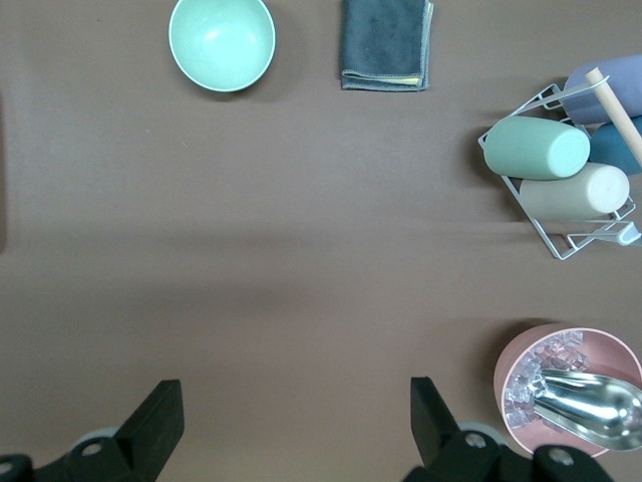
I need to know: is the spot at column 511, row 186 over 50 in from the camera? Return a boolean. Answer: false
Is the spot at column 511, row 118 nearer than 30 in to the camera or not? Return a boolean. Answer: true
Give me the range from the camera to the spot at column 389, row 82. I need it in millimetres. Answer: Approximately 549 mm.
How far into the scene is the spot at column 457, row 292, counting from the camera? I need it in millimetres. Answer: Maybe 601 mm.
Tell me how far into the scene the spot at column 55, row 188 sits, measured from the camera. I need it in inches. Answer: Around 22.3 in.
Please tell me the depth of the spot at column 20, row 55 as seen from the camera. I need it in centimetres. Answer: About 54.3 cm from the camera.
